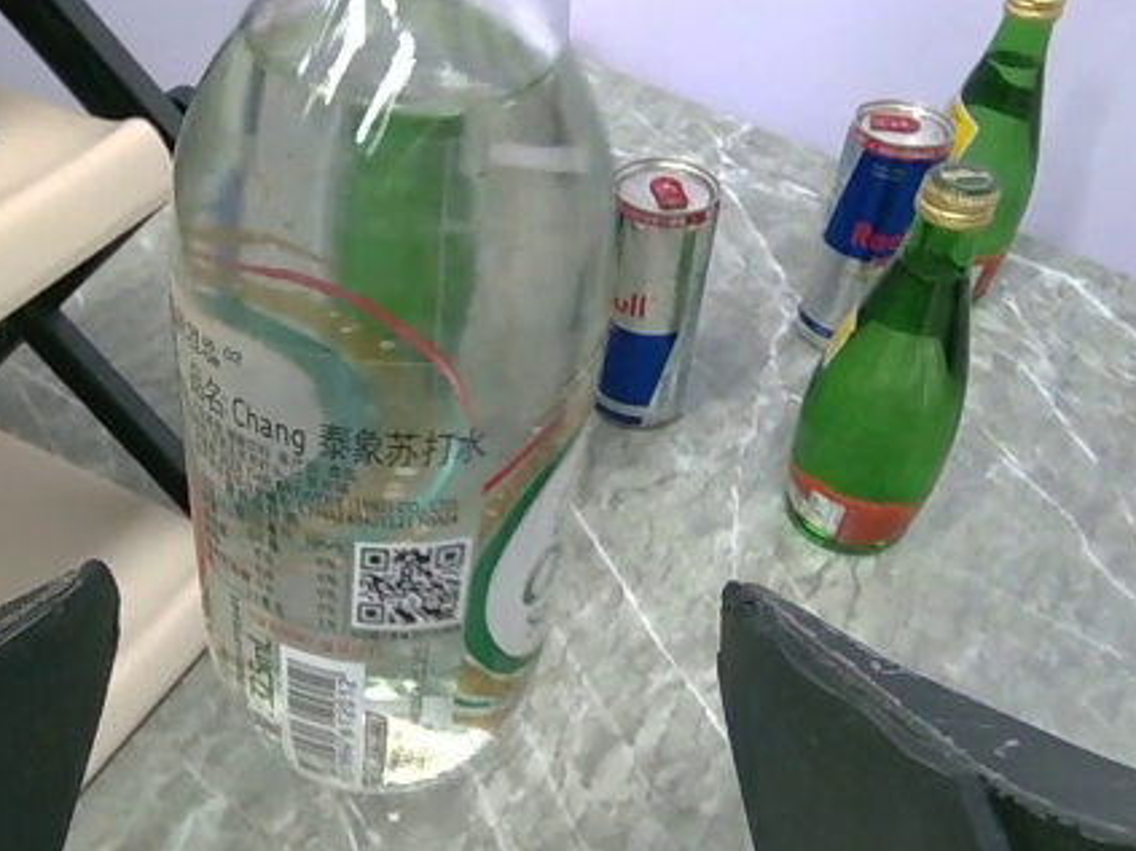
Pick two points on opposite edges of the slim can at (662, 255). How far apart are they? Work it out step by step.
Real span ≈ 13.8 cm
Edges: (648, 424), (671, 160)
Span in the image = sqrt((671 - 648)^2 + (424 - 160)^2) = 265 px
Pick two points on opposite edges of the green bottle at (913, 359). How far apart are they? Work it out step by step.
Real span ≈ 5.4 cm
Edges: (837, 335), (965, 377)
Span in the image = sqrt((965 - 837)^2 + (377 - 335)^2) = 135 px
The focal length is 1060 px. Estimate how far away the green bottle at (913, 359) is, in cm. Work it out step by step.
Depth = focal length * real span / span in the image = 1060 * 5.4 / 135 = 42.4 cm
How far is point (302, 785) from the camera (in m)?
0.422
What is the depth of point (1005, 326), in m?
0.636
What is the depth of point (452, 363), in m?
0.136
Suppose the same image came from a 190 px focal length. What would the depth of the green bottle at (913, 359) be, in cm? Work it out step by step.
Depth = focal length * real span / span in the image = 190 * 5.4 / 135 = 7.6 cm
